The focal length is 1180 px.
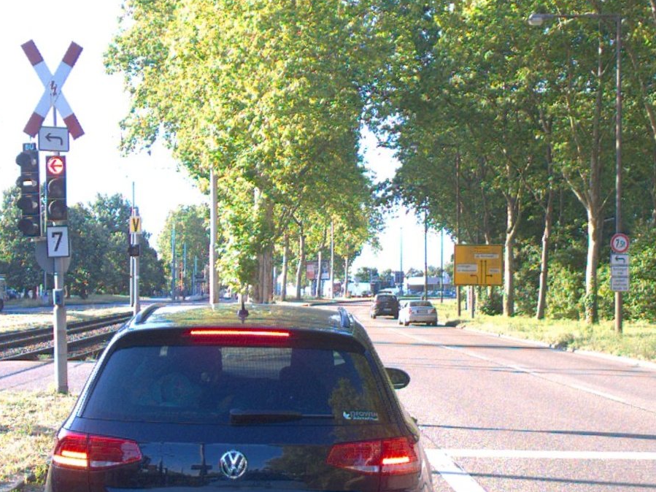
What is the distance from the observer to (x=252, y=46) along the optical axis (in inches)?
1364

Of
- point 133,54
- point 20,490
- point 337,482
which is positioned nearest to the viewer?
point 337,482

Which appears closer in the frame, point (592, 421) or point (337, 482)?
point (337, 482)

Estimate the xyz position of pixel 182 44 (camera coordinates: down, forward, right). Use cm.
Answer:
(-692, 4264, -526)

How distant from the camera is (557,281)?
75440 millimetres

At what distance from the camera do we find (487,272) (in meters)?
67.9

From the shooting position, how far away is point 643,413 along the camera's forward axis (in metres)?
16.1

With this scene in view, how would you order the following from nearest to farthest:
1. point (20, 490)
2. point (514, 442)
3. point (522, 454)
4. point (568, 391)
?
1. point (20, 490)
2. point (522, 454)
3. point (514, 442)
4. point (568, 391)

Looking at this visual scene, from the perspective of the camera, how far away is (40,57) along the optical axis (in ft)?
50.3

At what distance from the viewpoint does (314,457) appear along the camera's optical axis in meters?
4.67

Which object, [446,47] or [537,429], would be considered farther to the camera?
[446,47]

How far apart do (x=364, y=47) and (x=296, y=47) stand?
2113 millimetres

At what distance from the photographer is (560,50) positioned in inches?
1999

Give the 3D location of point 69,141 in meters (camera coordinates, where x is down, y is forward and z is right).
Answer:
(-1.30, 15.43, -3.39)

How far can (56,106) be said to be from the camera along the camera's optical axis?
15.4 meters

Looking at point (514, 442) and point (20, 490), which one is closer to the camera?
point (20, 490)

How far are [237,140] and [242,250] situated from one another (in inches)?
144

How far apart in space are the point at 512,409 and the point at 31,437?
7459mm

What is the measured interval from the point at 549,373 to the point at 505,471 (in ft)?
47.2

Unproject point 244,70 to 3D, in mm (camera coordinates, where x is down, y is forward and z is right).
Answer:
(-5274, 37431, -2647)

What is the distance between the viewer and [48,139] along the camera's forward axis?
15275mm

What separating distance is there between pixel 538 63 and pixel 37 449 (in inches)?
1674

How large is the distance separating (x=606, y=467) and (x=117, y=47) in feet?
183
